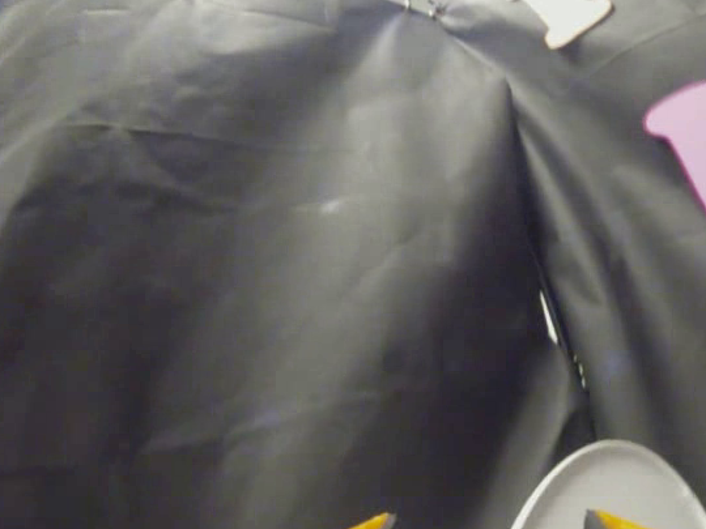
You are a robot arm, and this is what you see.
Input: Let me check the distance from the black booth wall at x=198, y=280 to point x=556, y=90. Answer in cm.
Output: 71.8 centimetres
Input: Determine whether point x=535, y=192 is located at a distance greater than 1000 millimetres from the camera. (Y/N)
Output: N
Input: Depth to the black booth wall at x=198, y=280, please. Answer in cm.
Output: 42.1 centimetres
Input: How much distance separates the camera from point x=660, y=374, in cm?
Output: 41.7 centimetres
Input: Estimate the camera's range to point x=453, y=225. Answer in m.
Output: 0.543 metres
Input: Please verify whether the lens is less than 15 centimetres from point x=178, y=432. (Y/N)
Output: N
